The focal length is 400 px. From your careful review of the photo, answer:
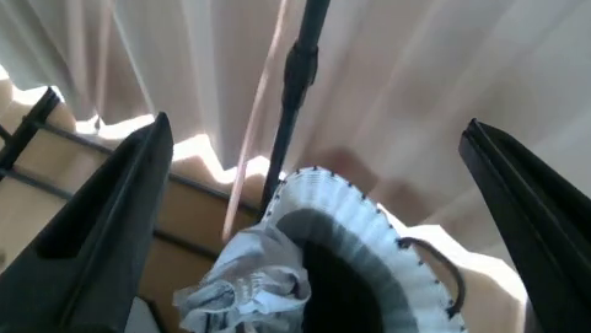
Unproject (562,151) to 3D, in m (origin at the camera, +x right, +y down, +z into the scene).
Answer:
(0.482, -0.027, 0.720)

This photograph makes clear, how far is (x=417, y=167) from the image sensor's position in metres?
0.928

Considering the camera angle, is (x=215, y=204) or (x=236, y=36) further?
(x=215, y=204)

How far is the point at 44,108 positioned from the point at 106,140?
0.205 meters

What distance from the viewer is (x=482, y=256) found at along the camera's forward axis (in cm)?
118.9

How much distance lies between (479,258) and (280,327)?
79.1cm

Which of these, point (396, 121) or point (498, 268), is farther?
point (498, 268)

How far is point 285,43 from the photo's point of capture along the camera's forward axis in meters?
0.656

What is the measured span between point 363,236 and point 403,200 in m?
0.355

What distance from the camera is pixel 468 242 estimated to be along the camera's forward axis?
3.977 feet

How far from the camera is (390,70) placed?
0.646 metres

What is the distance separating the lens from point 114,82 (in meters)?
0.905

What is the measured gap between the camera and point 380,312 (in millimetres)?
857

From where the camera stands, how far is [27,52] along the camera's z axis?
88.3cm

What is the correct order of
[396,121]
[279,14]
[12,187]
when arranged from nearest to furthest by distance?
1. [279,14]
2. [396,121]
3. [12,187]

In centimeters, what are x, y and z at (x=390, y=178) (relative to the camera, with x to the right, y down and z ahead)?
(23.6, 3.1, 100.4)

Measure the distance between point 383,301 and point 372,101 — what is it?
414 millimetres

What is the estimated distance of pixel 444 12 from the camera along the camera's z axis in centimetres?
51.7

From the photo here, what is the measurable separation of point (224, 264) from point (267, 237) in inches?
3.53

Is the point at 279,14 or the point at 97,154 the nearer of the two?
the point at 279,14

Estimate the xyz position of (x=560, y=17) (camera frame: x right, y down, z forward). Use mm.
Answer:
(327, -183, 483)

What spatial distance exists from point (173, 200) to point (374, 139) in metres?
0.573

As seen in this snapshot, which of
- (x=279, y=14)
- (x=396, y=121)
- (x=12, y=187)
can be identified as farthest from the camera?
(x=12, y=187)
